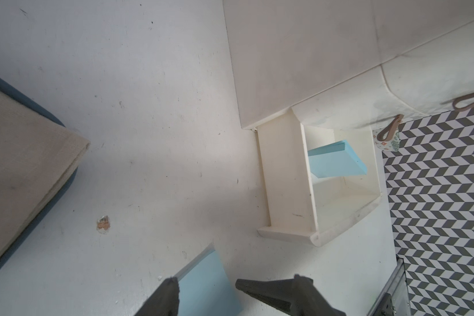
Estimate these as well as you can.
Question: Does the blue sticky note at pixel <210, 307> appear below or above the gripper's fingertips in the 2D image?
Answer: Below

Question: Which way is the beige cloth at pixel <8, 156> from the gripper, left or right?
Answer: left

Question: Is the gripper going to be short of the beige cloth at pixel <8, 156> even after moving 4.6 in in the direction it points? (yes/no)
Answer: No

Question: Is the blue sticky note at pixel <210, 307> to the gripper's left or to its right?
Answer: left

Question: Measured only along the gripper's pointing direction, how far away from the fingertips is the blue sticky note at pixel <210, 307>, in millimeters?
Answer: 61

